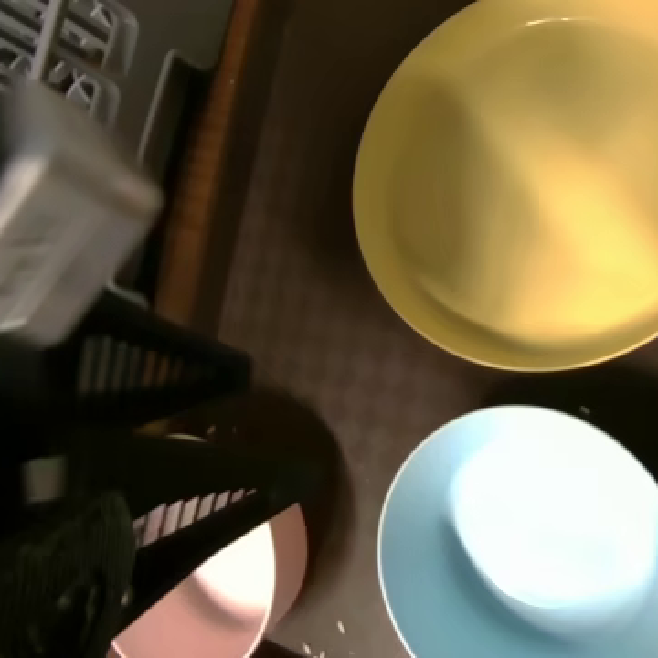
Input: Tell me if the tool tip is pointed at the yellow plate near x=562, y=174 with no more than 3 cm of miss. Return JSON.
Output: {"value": false}
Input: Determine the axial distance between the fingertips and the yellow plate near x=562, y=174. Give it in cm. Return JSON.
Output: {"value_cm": 21.4}
